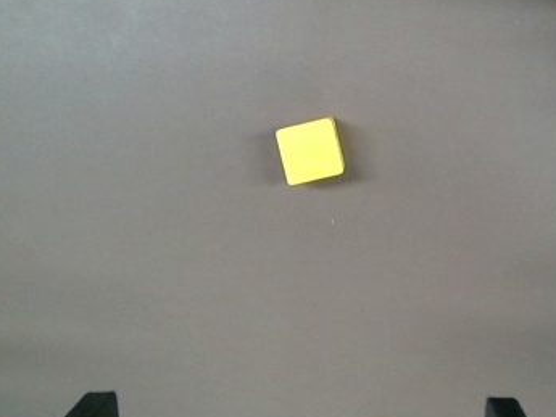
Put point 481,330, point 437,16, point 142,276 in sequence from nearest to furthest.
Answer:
point 437,16, point 481,330, point 142,276

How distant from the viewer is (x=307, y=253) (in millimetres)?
603

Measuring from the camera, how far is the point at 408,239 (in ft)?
1.918

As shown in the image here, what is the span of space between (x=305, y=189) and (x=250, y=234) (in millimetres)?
69

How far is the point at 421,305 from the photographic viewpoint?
594 millimetres

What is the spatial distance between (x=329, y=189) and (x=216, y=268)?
13.5 centimetres

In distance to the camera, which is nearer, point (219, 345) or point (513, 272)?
point (513, 272)

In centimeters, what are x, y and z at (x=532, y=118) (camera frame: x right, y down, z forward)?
(23.3, -8.3, 54.6)

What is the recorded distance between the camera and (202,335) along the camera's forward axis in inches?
24.98

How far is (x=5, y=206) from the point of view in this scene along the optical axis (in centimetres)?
64.3

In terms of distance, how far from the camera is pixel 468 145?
0.560 m

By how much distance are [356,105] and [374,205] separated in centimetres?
9.5

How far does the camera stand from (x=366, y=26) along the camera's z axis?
1.825ft

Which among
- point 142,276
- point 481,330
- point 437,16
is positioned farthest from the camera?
point 142,276

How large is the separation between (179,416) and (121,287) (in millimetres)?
145

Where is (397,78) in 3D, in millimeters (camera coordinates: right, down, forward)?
(110, -120, 560)

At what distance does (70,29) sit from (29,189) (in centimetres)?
15.9

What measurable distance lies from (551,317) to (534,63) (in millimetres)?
242

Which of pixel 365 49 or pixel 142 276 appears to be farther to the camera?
pixel 142 276

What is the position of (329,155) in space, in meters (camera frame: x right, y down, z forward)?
(0.045, -0.046, 0.533)

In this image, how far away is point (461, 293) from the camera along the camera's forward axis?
0.585 m

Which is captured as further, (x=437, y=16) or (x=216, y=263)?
(x=216, y=263)

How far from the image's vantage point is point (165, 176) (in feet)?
2.007
